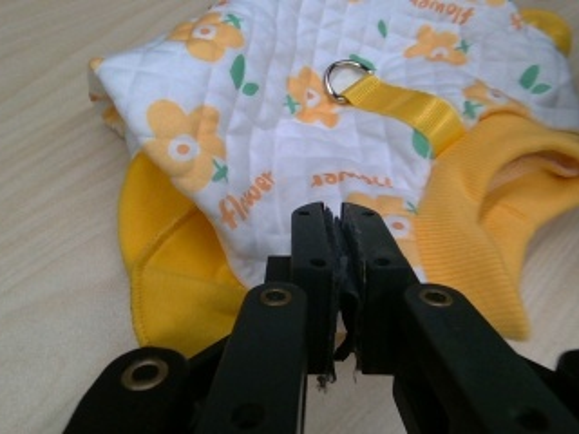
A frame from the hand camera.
The surface at <377, 225> or the surface at <572, 116>: which one is nearer the camera? surface at <377, 225>
distance from camera to the surface at <62, 188> (cm)? 15.5
For this photo, is the surface at <47, 42> or the surface at <561, 183> closer to the camera? surface at <561, 183>
How far from the camera would you say the surface at <415, 405> is (cm)? 6.6
Please estimate how far the surface at <572, 116> lies from the surface at <69, 132>. Use cm. 21.0
Give me the range from the camera to the surface at <69, 132>. Use cm. 16.8
